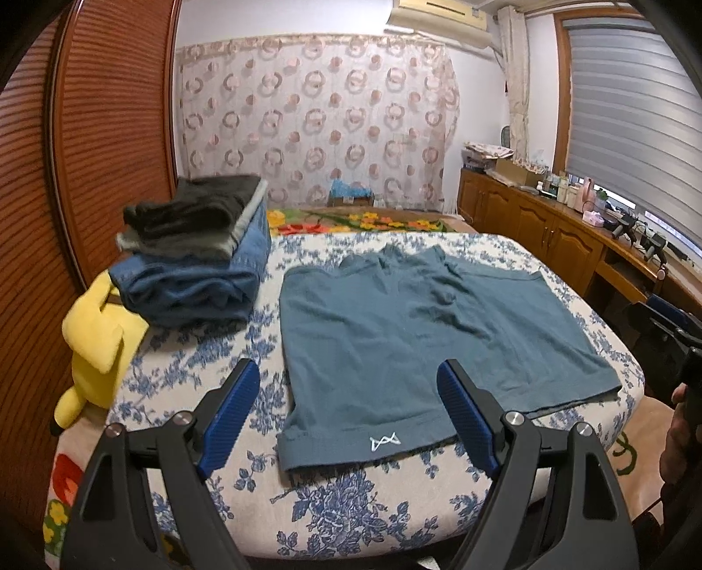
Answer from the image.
Does the teal-blue knit shorts near (421,342) sit beyond the 100 millimetres mark from the camera?

yes

Estimate the distance that separates the teal-blue knit shorts near (421,342) and the surface at (442,242). Reply in plain English.

285 millimetres or so.

Tell which is farther away: the small white logo near (383,441) or the surface at (332,254). Reply in plain English.

The surface at (332,254) is further.

Looking at this photo, what's the depth of the surface at (230,232)? Reply in plain English.

258 millimetres, roughly.

